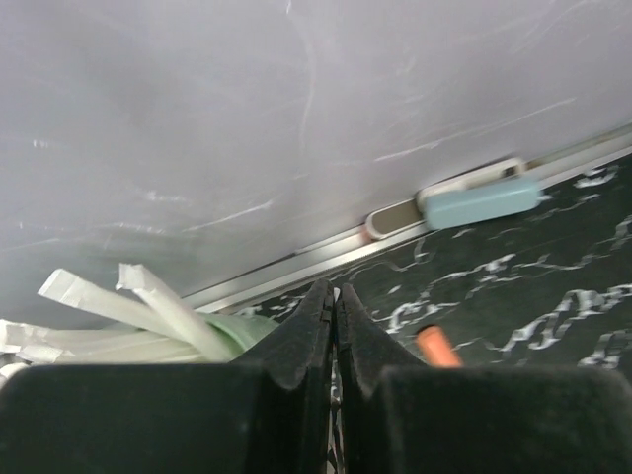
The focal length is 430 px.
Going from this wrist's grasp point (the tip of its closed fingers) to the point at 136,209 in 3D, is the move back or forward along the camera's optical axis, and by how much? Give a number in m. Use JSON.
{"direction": "forward", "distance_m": 0.074}

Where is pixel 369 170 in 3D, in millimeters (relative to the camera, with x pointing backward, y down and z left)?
(-297, -46, -38)

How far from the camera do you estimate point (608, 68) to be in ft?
0.885

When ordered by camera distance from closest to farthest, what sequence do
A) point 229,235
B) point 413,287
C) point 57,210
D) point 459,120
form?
point 57,210 → point 459,120 → point 229,235 → point 413,287

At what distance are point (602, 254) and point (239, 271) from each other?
1.158 ft

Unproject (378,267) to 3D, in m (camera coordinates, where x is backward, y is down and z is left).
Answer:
(-0.408, 0.029, -0.061)

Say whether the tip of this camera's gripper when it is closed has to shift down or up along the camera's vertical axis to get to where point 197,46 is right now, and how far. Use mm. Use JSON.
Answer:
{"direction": "up", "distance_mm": 78}

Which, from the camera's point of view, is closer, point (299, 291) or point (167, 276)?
point (167, 276)

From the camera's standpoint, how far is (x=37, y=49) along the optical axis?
116 mm

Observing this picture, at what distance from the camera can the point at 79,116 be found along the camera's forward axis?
0.475ft

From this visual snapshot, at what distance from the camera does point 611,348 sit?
368mm

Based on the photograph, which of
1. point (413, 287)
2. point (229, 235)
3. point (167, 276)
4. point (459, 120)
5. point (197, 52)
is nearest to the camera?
point (197, 52)

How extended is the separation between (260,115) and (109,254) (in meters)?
0.147

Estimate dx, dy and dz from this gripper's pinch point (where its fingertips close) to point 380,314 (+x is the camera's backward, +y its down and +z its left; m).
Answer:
(-0.248, 0.053, -0.055)

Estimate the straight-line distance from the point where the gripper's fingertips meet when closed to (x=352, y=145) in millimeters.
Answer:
121

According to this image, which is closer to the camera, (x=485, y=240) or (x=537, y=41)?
(x=537, y=41)

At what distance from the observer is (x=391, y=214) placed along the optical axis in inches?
16.74

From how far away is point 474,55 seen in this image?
0.645 ft

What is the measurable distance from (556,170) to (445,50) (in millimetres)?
284

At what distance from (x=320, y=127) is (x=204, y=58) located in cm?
8.1

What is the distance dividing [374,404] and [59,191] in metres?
0.184

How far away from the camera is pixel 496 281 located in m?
0.391

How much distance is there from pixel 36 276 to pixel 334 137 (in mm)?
195

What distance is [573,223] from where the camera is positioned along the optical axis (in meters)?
0.394

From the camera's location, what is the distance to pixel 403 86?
0.662 ft

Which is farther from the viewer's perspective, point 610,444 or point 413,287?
point 413,287

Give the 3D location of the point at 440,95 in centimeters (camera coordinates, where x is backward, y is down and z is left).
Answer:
(-22.5, -7.6, -6.7)
